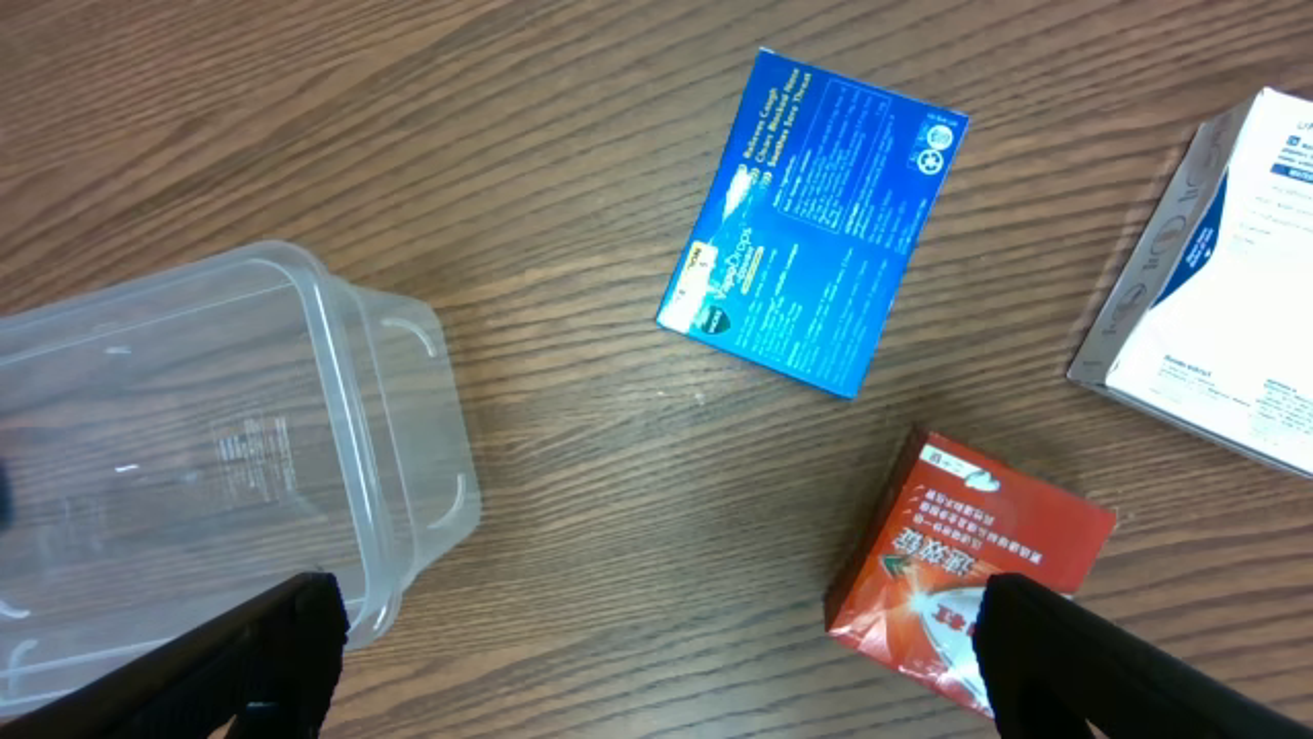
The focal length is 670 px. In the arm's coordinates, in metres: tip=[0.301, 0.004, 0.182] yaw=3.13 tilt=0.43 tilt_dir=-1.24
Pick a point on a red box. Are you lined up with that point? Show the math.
Red box: pixel (981, 522)
Where the gripper would land: (721, 435)
Offset right in the picture ≈ 0.096 m
Offset up in the picture ≈ -0.025 m
Picture right, in the arm's axes = (cos(yaw), sin(yaw)) = (cos(3.13), sin(3.13)) = (-1.000, 0.012)
Picture up, in the arm's axes = (-sin(yaw), cos(yaw)) = (-0.012, -1.000)
Move = offset right × picture right + offset up × picture up = 0.096 × (-1.000, 0.012) + (-0.025) × (-0.012, -1.000) = (-0.096, 0.026) m
Target = tip + move = (0.301, 0.004) + (-0.096, 0.026) = (0.205, 0.030) m
Distance to move = √((-0.096)² + 0.026²) = 0.099 m
Lined up (within 0.02 m)? 0.099 ≥ 0.02, so no
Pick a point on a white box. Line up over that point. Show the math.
White box: pixel (1197, 349)
Where the gripper would land: (721, 435)
Offset right in the picture ≈ 0.162 m
Offset up in the picture ≈ 0.038 m
Picture right, in the arm's axes = (cos(yaw), sin(yaw)) = (cos(3.13), sin(3.13)) = (-1.000, 0.012)
Picture up, in the arm's axes = (-sin(yaw), cos(yaw)) = (-0.012, -1.000)
Move = offset right × picture right + offset up × picture up = 0.162 × (-1.000, 0.012) + 0.038 × (-0.012, -1.000) = (-0.162, -0.036) m
Target = tip + move = (0.301, 0.004) + (-0.162, -0.036) = (0.139, -0.032) m
Distance to move = √((-0.162)² + (-0.036)²) = 0.166 m
Lined up before the move (within 0.02 m)? 0.166 ≥ 0.02, so no
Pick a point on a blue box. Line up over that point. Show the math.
Blue box: pixel (842, 150)
Where the gripper would land: (721, 435)
Offset right in the picture ≈ 0.046 m
Offset up in the picture ≈ 0.112 m
Picture right, in the arm's axes = (cos(yaw), sin(yaw)) = (cos(3.13), sin(3.13)) = (-1.000, 0.012)
Picture up, in the arm's axes = (-sin(yaw), cos(yaw)) = (-0.012, -1.000)
Move = offset right × picture right + offset up × picture up = 0.046 × (-1.000, 0.012) + 0.112 × (-0.012, -1.000) = (-0.047, -0.111) m
Target = tip + move = (0.301, 0.004) + (-0.047, -0.111) = (0.254, -0.107) m
Distance to move = √((-0.047)² + (-0.111)²) = 0.121 m
Lined up before the move (within 0.02 m)? 0.121 ≥ 0.02, so no
